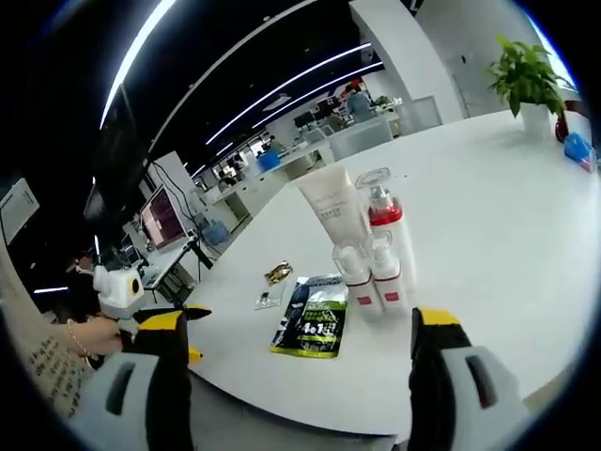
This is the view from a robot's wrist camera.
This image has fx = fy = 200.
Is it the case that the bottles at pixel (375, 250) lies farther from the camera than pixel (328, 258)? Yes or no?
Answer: No
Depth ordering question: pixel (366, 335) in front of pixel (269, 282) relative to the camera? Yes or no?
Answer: Yes
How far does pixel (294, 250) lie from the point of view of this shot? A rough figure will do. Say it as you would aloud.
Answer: Forty-nine centimetres
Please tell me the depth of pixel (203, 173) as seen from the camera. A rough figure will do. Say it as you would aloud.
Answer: Five hundred three centimetres
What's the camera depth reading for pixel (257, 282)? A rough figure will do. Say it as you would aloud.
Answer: Forty-five centimetres
